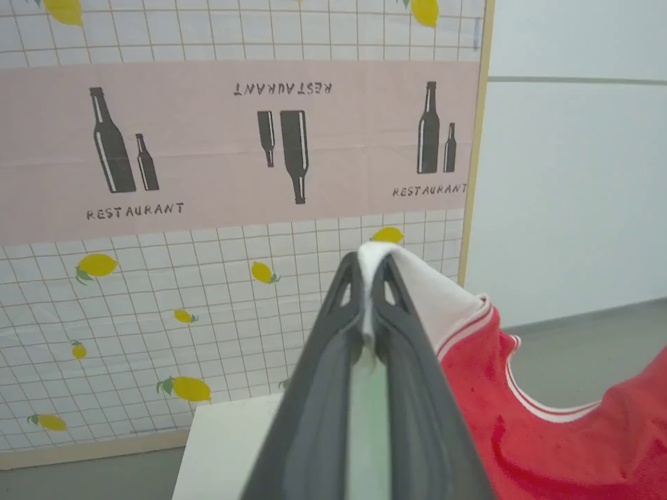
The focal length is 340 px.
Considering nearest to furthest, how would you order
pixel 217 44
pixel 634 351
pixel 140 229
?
pixel 217 44
pixel 140 229
pixel 634 351

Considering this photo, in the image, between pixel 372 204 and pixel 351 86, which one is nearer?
pixel 351 86

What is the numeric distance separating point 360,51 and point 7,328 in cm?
87.9

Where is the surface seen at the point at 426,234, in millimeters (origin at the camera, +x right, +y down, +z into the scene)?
(212, -37, 754)

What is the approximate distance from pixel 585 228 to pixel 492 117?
20.73 inches

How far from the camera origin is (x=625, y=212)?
3.375 feet

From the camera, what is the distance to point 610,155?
3.065 feet

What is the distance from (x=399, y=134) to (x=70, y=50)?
559 mm

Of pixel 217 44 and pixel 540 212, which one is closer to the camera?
pixel 217 44

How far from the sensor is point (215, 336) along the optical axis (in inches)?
30.77

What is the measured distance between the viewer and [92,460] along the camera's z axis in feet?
2.92

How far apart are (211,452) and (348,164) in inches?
26.88

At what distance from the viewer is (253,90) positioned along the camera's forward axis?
0.58m

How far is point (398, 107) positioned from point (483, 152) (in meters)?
0.37

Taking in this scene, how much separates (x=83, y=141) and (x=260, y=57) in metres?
0.33

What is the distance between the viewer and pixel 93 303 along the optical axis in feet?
2.31

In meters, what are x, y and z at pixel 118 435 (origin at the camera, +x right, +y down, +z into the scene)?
(-0.533, 0.462, 0.865)

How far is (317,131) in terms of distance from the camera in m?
0.63

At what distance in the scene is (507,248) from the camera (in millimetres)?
1016

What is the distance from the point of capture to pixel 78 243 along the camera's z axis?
2.125 feet

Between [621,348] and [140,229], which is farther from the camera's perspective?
[621,348]

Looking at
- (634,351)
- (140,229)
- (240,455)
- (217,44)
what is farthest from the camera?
(634,351)

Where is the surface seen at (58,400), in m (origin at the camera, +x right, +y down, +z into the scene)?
(-0.625, 0.342, 0.791)
